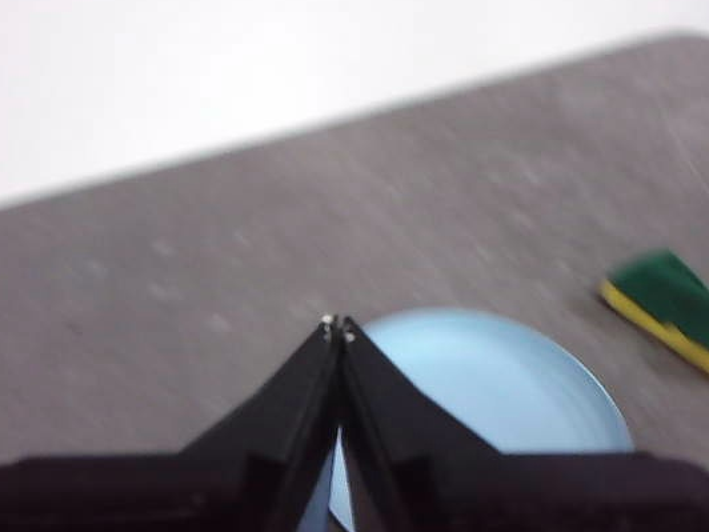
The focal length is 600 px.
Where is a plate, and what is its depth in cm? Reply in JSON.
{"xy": [501, 402], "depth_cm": 42.2}
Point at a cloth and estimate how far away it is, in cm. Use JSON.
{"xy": [688, 315], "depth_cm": 44.2}
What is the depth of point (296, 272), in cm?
57.7
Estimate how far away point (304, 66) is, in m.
0.81
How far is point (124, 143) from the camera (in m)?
0.76
